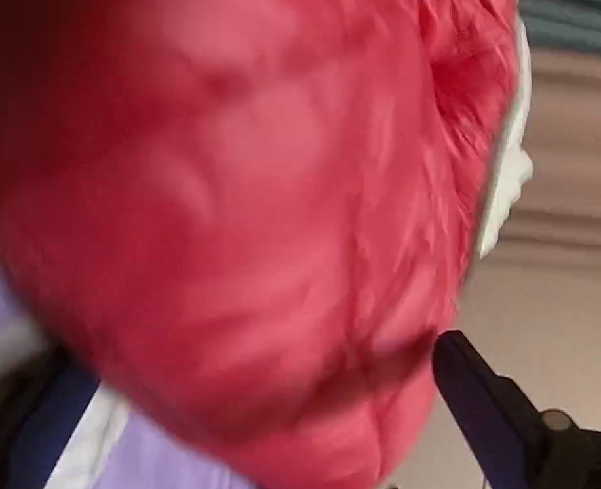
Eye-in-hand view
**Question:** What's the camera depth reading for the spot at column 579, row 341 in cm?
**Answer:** 136 cm

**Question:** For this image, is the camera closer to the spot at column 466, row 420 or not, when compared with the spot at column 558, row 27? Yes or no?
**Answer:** Yes

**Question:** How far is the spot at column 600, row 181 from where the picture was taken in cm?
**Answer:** 120 cm

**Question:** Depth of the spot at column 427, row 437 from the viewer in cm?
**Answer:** 131 cm

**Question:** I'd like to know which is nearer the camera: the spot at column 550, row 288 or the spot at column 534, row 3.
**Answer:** The spot at column 534, row 3

